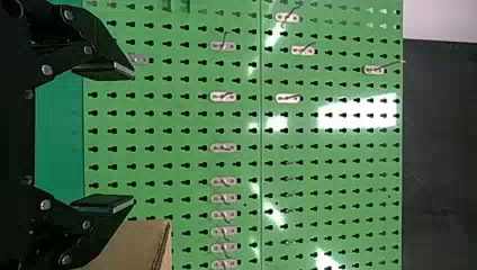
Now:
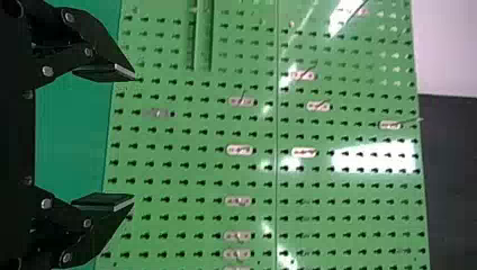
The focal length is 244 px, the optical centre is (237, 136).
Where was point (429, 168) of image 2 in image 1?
[408, 113]
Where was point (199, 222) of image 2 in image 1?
[185, 170]
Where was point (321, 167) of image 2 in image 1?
[304, 112]
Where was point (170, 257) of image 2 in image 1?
[158, 203]
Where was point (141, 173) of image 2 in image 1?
[122, 122]
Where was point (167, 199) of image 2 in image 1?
[151, 149]
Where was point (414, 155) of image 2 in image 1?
[395, 101]
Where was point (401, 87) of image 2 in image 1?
[387, 30]
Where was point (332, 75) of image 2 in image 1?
[318, 18]
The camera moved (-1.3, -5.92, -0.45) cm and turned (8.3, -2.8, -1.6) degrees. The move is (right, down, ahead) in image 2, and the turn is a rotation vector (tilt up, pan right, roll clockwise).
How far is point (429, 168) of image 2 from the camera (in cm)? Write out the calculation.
Match in image 1: (408, 113)
Lens distortion: small
With the camera's turn undone = (408, 113) rotated by (-8.3, 2.8, 1.6) degrees = (426, 153)
Disparity in y = 153 − 168 = -15 px
Pixels from centre = 153 − 136 = 17 px
Depth = (focal length × move down − pixels from centre × move ahead) / disparity = (244 × (-5.92) − 17 × (-0.45)) / (-15) = (-1444.48 − (-7.65)) / (-15) = -1436.83 / (-15) = 95.8 cm
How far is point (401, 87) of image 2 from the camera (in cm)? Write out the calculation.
Match in image 1: (387, 30)
Lens distortion: small
With the camera's turn undone = (387, 30) rotated by (-8.3, 2.8, 1.6) degrees = (398, 71)
Disparity in y = 71 − 87 = -16 px
Pixels from centre = 71 − 136 = -65 px
Depth = (focal length × move down − pixels from centre × move ahead) / disparity = (244 × (-5.92) − (-65) × (-0.45)) / (-16) = (-1444.48 − 29.25) / (-16) = -1473.73 / (-16) = 92.1 cm
